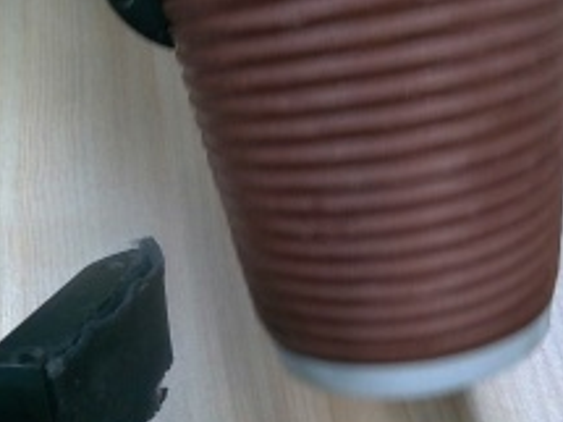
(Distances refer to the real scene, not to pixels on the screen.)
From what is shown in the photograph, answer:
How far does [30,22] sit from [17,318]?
12.8 centimetres

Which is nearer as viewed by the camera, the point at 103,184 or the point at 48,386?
the point at 48,386

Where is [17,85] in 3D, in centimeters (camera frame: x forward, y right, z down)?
(23.5, -10.2, -4.8)

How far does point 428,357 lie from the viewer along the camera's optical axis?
0.309 ft

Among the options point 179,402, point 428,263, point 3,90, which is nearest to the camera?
point 428,263

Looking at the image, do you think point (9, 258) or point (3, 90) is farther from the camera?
point (3, 90)

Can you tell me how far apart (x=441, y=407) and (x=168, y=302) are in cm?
8.9

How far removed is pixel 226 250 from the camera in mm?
186

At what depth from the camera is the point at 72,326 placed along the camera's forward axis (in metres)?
0.073

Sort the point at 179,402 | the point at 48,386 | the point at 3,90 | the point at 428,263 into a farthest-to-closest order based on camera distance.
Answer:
the point at 3,90
the point at 179,402
the point at 428,263
the point at 48,386

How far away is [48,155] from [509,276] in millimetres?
177

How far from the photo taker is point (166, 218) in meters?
0.195

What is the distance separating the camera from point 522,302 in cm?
9.5

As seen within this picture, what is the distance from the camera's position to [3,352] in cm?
6.8

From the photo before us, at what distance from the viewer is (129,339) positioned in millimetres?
83

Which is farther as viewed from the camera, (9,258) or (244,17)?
(9,258)

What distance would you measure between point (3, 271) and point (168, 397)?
7.4 centimetres

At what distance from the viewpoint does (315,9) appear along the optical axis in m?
0.078

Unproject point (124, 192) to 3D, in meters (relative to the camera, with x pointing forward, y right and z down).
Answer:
(0.203, -0.053, -0.006)

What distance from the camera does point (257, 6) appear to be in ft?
0.268

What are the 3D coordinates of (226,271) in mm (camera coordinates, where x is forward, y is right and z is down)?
(183, -17, 19)

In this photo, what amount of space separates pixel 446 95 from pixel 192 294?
12.1 centimetres

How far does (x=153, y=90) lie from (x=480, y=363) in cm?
16.7
